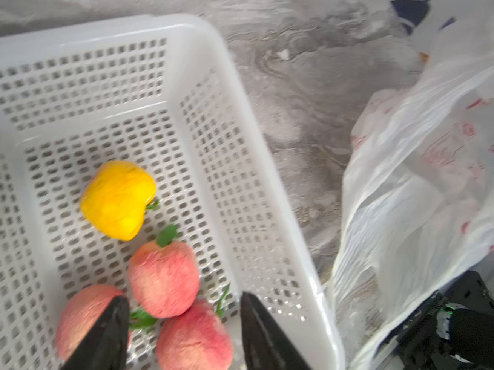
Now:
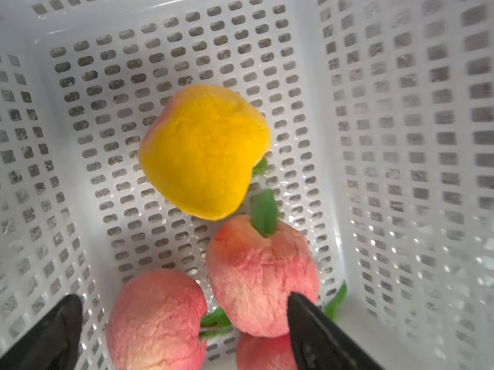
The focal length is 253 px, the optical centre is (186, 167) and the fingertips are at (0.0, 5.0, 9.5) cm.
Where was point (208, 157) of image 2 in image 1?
[116, 196]
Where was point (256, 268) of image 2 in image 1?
[152, 262]
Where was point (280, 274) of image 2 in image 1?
[167, 263]
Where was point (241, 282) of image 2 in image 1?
[144, 273]
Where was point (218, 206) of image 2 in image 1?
[125, 225]
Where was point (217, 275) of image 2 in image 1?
[132, 275]
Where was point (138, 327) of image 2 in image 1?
[77, 313]
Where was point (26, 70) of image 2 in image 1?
[8, 161]
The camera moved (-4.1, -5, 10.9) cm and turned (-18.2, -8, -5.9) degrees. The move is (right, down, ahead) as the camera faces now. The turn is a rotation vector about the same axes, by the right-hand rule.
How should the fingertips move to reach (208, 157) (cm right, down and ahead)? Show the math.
In image 1: (116, 196)
Lens distortion: small
With the camera's turn undone = (116, 196) rotated by (18.2, 8, 5.9) degrees = (154, 110)
Disparity in x = 154 − 208 = -54 px
Pixels from centre = 154 − 186 = -32 px
Depth = (focal length × move right − pixels from centre × move ahead) / disparity = (253 × (-4.1) − (-32) × 10.9) / (-54) = (-1037.3 − (-348.8)) / (-54) = -688.5 / (-54) = 12.8 cm
Right of the camera = (x − centre x) × depth / focal length = (208 − 186) × 12.8 / 253 = 1.1 cm
Down from the camera = (y − centre y) × depth / focal length = (157 − 167) × 12.8 / 253 = -0.5 cm
Offset = (right, down, depth) − fingertips = (1.1, -0.5, 12.8) − (0.0, 5.0, 9.5) = (1.1, -5.5, 3.3) cm
Would the fingertips close on that exact spot? no
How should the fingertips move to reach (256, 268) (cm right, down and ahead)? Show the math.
In image 1: (152, 262)
Lens distortion: small
With the camera's turn undone = (152, 262) rotated by (18.2, 8, 5.9) degrees = (184, 175)
Disparity in y = 175 − 268 = -93 px
Pixels from centre = 175 − 167 = 8 px
Depth = (focal length × move down − pixels from centre × move ahead) / disparity = (253 × (-5) − 8 × 10.9) / (-93) = (-1265 − 87.2) / (-93) = -1352.2 / (-93) = 14.5 cm
Right of the camera ≈ 4.0 cm
Down from the camera ≈ 5.5 cm
Offset = (right, down, depth) − fingertips = (4.0, 5.5, 14.5) − (0.0, 5.0, 9.5) = (4.0, 0.5, 5.0) cm
Would the fingertips close on that exact spot? no
